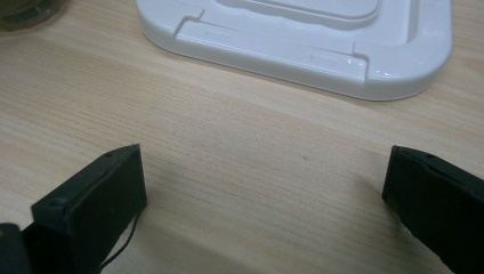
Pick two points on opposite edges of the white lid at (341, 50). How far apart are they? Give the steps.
Physical size ≈ 13.6 cm
Endpoints: (170, 50), (450, 50)
Size in pixels = 450 − 170 = 280 px
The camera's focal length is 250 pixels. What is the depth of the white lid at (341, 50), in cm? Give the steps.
Distance from the camera = focal length × physical size ÷ size in pixels = 250 × 13.6 ÷ 280 = 12.1 cm
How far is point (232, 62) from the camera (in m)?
0.12
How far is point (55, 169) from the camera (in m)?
0.10
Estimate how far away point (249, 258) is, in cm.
8.6
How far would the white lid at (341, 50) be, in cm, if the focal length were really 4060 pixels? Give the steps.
Distance from the camera = focal length × physical size ÷ size in pixels = 4060 × 13.6 ÷ 280 = 197.2 cm
